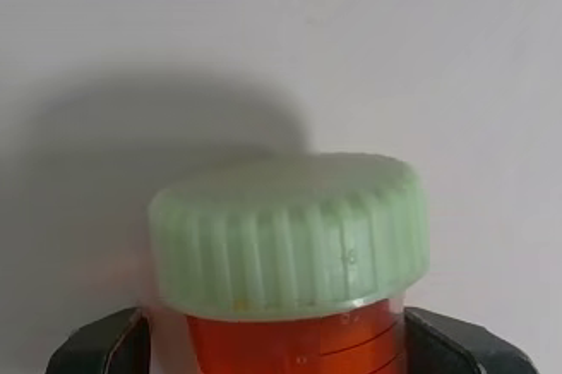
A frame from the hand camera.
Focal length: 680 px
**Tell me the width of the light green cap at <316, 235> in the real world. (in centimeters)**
3.6cm

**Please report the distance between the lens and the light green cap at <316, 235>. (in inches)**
3.1in

